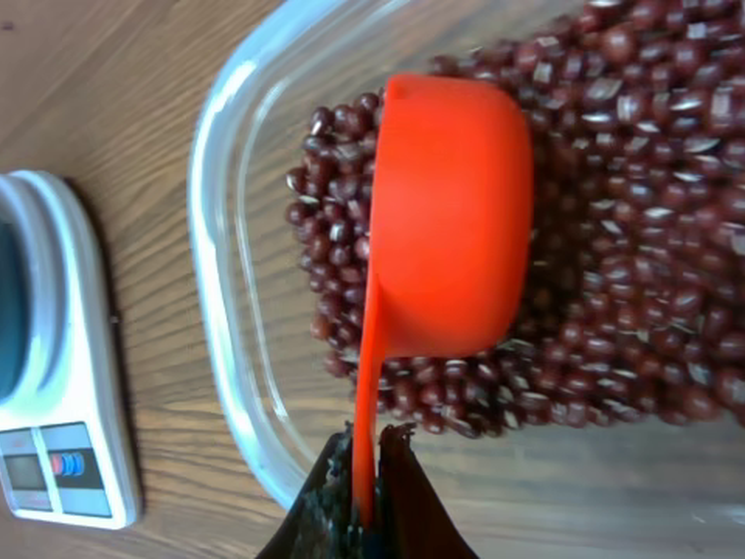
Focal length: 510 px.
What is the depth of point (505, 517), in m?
0.16
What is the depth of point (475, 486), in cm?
16.5
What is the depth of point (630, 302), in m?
0.11
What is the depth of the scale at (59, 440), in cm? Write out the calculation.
Real size: about 21.0 cm
Edge pixels: (16, 173), (74, 524)
Size in the image = sqrt((74 - 16)^2 + (524 - 173)^2) = 356 px
Distance from the camera = focal length * real size / size in the image = 510 * 21.0 / 356 = 30.1 cm
